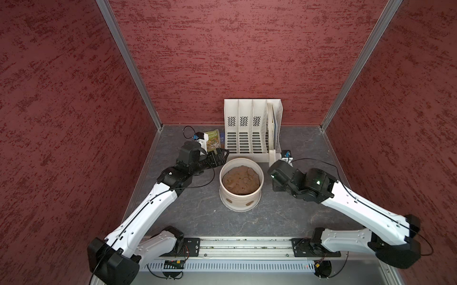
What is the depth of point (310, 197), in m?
0.447
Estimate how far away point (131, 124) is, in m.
0.940
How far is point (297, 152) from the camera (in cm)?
110.1
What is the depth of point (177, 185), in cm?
50.0
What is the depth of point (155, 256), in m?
0.556
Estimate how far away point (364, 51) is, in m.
0.855
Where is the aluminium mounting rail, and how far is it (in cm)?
(216, 249), 76.2 cm
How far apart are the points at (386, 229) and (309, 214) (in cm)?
48.1
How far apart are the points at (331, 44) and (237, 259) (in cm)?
109.4
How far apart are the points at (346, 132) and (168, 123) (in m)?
1.179
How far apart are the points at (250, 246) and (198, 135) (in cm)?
55.1
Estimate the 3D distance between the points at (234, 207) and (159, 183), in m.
0.456
